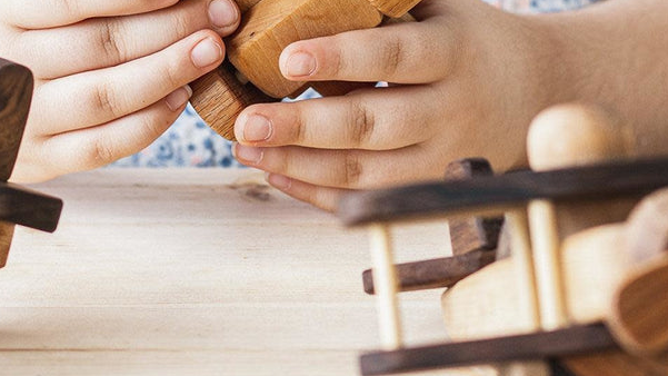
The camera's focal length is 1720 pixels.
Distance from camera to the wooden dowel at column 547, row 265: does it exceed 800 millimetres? Nope.
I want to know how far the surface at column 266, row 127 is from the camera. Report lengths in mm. It's about 613 millimetres away.
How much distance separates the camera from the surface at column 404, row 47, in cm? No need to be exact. Estimated at 63 centimetres.
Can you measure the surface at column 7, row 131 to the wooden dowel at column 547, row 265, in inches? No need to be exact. That's roughly 7 inches.
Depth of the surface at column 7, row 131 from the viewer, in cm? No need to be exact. About 52 centimetres.
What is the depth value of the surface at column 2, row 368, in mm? About 514 millimetres from the camera.
